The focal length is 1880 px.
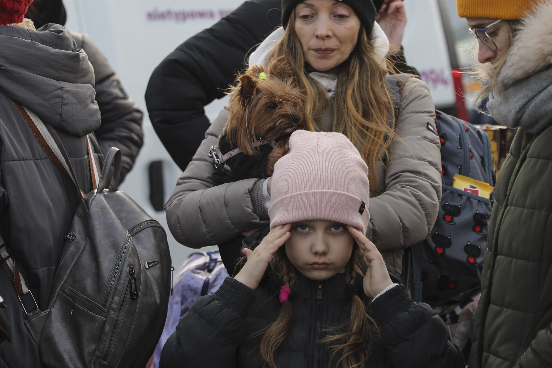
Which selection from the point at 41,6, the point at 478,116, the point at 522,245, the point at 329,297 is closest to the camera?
the point at 522,245

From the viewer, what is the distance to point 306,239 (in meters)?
4.80

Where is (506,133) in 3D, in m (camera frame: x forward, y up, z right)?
(6.68, 0.18, 0.82)

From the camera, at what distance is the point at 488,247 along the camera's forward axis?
4.45 m

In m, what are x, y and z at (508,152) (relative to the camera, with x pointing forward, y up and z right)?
(5.16, 0.09, 0.64)

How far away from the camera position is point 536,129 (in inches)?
166

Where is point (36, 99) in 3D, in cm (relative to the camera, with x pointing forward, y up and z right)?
(490, 22, -63)

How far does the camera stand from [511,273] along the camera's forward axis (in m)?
4.17

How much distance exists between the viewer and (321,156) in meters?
4.81

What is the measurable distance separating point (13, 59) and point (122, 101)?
2.33m

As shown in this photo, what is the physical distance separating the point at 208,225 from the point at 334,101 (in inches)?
22.9

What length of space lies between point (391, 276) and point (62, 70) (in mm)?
1045

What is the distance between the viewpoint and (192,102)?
691 centimetres

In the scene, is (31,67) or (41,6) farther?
(41,6)

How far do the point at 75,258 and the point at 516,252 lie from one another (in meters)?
1.25

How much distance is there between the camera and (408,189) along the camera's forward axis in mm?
5052

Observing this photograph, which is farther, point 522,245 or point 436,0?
point 436,0

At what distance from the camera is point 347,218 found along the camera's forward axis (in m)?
4.76

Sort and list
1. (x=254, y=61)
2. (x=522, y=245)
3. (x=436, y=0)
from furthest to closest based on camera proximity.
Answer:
(x=436, y=0)
(x=254, y=61)
(x=522, y=245)

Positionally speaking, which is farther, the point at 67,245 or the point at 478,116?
the point at 478,116

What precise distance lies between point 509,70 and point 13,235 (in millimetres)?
1329

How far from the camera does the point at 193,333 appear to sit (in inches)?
185

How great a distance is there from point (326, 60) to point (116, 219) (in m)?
0.91
